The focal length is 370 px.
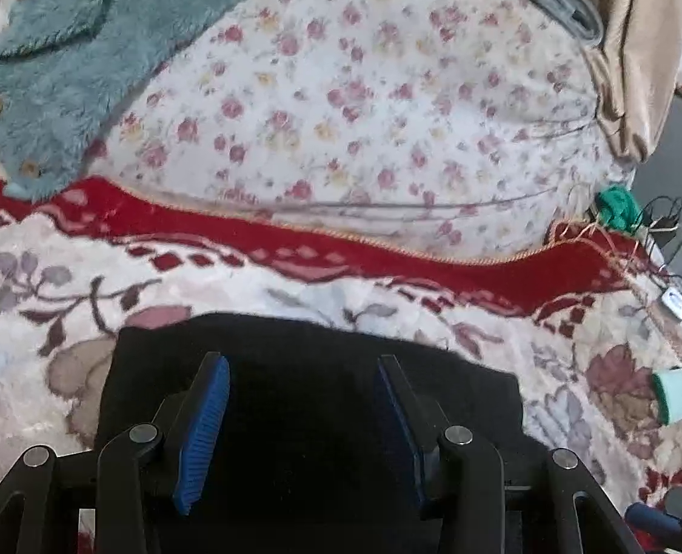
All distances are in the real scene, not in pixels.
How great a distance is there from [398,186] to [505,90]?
0.294 meters

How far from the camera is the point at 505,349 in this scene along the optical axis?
0.373 metres

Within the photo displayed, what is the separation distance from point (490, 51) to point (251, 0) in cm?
38.5

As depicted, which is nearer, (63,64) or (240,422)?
(240,422)

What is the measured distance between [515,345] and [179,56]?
0.535m

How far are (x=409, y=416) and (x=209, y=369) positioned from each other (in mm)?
56

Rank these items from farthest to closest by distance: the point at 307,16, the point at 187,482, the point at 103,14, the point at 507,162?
the point at 507,162, the point at 307,16, the point at 103,14, the point at 187,482

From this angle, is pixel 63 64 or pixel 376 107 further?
pixel 376 107

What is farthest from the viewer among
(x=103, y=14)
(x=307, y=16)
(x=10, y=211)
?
(x=307, y=16)

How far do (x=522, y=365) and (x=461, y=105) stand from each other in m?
0.412

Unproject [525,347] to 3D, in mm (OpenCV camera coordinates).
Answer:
(222, 83, 403)

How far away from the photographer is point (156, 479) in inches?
2.33

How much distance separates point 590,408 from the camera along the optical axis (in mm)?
352

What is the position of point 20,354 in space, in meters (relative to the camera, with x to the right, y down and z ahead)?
(-0.197, 0.049, 0.165)

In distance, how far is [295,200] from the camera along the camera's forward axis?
45.6 cm

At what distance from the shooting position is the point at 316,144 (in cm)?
45.0

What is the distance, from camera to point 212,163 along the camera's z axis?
41.5 centimetres

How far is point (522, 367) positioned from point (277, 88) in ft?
1.434

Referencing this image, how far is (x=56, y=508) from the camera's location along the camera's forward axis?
0.156 ft

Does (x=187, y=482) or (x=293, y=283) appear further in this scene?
(x=293, y=283)

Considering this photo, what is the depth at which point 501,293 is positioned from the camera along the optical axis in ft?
1.736

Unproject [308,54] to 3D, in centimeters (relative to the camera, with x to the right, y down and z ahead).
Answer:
(-3.7, -29.6, 43.5)

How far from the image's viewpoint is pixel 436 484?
67 mm
